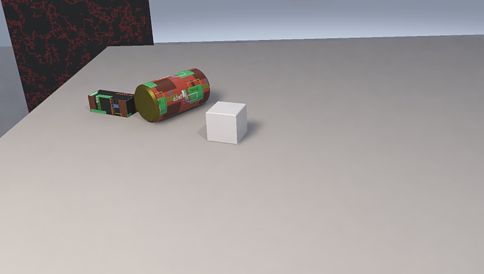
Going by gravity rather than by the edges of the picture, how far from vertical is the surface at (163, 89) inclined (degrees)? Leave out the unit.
46
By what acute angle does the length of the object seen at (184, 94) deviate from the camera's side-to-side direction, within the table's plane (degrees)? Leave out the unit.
48
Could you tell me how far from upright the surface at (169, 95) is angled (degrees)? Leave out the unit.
26
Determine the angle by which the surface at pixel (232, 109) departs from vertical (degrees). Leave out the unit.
90
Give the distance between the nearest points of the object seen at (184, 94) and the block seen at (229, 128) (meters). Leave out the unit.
0.080
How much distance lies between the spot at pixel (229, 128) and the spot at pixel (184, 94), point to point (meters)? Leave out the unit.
0.138
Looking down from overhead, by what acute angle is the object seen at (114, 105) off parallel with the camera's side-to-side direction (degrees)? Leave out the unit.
24
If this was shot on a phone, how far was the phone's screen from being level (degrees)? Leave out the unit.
65
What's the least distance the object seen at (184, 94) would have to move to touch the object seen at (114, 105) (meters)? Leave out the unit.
0.015
